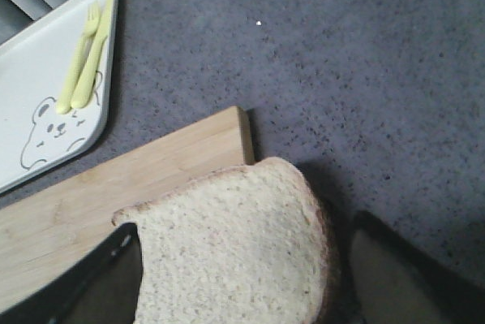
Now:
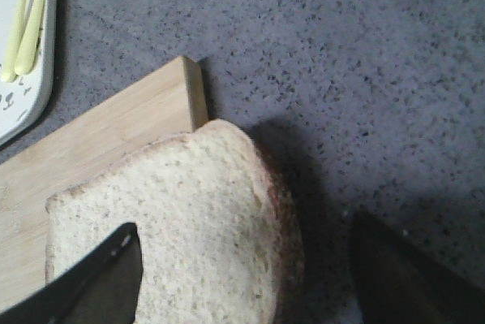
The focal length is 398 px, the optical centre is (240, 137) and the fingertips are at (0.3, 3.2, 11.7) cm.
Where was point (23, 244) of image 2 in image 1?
[77, 253]
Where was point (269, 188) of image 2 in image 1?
[317, 211]
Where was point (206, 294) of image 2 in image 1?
[263, 290]
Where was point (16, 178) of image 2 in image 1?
[72, 196]
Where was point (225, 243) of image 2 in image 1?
[279, 251]
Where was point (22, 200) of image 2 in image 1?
[77, 216]
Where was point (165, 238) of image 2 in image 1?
[226, 246]
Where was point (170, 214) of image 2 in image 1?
[231, 228]
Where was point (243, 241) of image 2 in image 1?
[295, 250]
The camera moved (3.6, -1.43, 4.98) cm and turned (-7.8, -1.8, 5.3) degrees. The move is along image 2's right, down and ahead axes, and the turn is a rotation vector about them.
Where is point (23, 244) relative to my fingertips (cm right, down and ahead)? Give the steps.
Same point in image 1: (77, 253)
Lens distortion: small
With the camera's turn undone = (77, 253) rotated by (7.8, 1.8, -5.3) degrees = (105, 208)
Disparity in x = 105 - 23 = 82 px
Pixels from centre = 105 - 240 = -135 px
Depth = (focal length * move right - pixels from centre * move ahead) / disparity = (398 * 3.6 - (-135) * 4.98) / 82 = (1432.8 - (-672.3)) / 82 = 2105.1 / 82 = 25.7 cm
Right of the camera: about -13.9 cm
Down from the camera: about 6.7 cm
Offset = (right, down, depth) - fingertips = (-13.9, 6.7, 25.7) - (0.3, 3.2, 11.7) = (-14.2, 3.5, 14.0) cm
If I closed now, would that point be between the fingertips? no
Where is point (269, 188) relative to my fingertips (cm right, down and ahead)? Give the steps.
Same point in image 1: (317, 211)
Lens distortion: small
With the camera's turn undone = (317, 211) rotated by (7.8, 1.8, -5.3) degrees = (333, 148)
Disparity in x = 333 - 269 = 64 px
Pixels from centre = 333 - 240 = 93 px
Depth = (focal length * move right - pixels from centre * move ahead) / disparity = (398 * 3.6 - 93 * 4.98) / 64 = (1432.8 - 463.14) / 64 = 969.66 / 64 = 15.2 cm
Right of the camera = (x - centre x) * depth / focal length = (269 - 240) * 15.2 / 398 = 1.1 cm
Down from the camera = (y - centre y) * depth / focal length = (188 - 137) * 15.2 / 398 = 1.9 cm
Offset = (right, down, depth) - fingertips = (1.1, 1.9, 15.2) - (0.3, 3.2, 11.7) = (0.8, -1.3, 3.5) cm
If I closed now, would that point be between the fingertips? no
